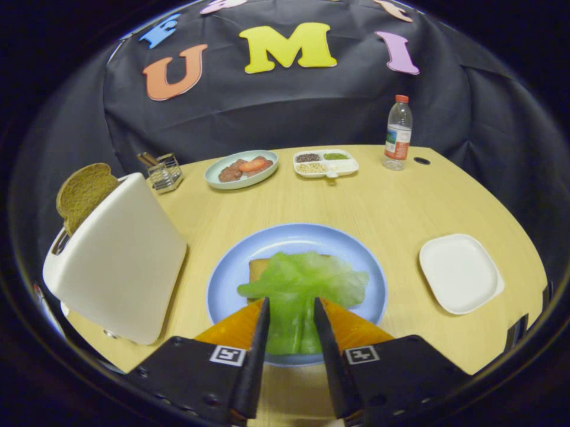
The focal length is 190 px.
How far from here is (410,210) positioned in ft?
1.01

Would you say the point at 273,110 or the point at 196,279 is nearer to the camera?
the point at 196,279

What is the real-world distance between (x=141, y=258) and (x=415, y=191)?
1.675 ft

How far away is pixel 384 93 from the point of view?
55.9 cm

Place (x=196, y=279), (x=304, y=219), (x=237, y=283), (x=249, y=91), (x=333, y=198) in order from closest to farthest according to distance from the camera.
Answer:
(x=237, y=283) < (x=196, y=279) < (x=304, y=219) < (x=333, y=198) < (x=249, y=91)

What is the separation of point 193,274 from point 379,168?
20.00 inches

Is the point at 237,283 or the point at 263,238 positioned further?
the point at 263,238

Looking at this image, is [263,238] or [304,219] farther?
[304,219]

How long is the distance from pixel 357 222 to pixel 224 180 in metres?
0.34

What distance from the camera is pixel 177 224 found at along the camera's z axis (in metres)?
0.36

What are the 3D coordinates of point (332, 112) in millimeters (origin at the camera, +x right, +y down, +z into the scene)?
(179, -462, 645)

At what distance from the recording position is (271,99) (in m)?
0.61

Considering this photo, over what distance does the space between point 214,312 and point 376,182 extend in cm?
42.7

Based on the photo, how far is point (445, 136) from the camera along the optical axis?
62.8cm

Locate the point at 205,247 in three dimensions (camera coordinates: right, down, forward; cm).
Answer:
(-13.2, 6.3, 29.5)

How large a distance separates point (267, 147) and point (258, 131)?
3.55 inches

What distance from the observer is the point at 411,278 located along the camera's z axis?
7.73 inches

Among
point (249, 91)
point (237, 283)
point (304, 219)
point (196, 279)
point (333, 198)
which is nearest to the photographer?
point (237, 283)

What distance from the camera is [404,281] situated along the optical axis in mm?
196

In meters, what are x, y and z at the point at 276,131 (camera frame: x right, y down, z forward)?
(-0.037, -0.377, 0.700)

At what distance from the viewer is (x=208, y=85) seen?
0.55 metres

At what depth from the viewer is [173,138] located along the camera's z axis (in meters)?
0.68

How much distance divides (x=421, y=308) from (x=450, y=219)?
9.08 inches
